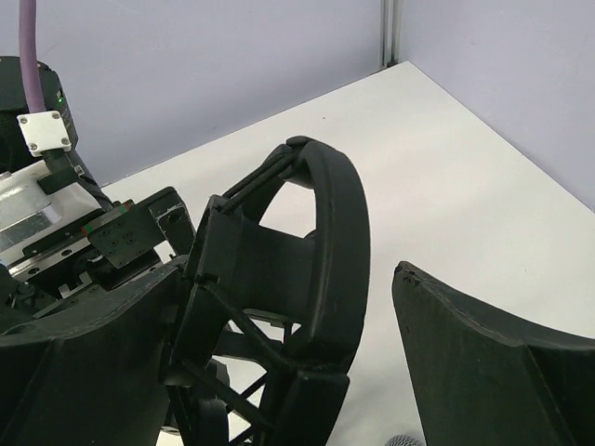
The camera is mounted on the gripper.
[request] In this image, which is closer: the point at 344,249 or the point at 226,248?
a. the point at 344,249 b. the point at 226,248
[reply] a. the point at 344,249
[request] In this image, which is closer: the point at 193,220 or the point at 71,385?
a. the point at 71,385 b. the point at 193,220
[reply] a. the point at 71,385
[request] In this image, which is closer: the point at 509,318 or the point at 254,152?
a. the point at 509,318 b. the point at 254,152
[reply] a. the point at 509,318
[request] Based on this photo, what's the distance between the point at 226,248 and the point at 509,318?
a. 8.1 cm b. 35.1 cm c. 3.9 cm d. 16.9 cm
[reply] a. 8.1 cm
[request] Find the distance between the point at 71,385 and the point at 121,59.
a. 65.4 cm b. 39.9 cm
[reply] a. 65.4 cm
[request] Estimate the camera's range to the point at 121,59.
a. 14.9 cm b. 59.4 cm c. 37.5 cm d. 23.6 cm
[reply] b. 59.4 cm
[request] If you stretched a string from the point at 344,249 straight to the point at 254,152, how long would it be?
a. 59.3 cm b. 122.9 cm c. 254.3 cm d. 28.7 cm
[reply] a. 59.3 cm
